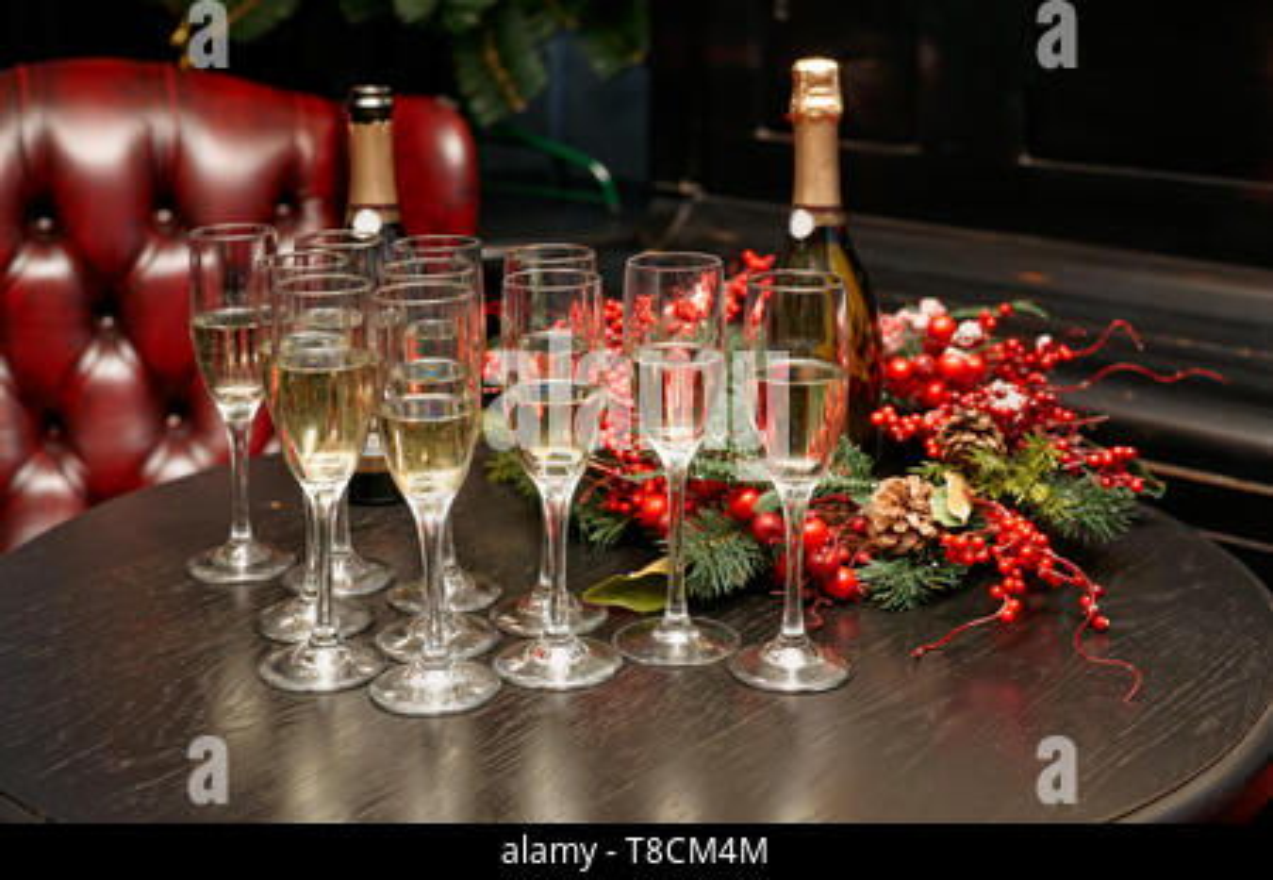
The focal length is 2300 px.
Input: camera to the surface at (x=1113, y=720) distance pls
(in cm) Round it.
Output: The camera is 121 cm from the surface at (x=1113, y=720).
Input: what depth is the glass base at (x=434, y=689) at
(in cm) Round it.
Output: Looks like 124 cm.
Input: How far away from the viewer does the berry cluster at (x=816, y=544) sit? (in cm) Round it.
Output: Roughly 136 cm from the viewpoint.
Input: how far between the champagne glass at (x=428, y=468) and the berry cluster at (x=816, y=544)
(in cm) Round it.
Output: 28 cm
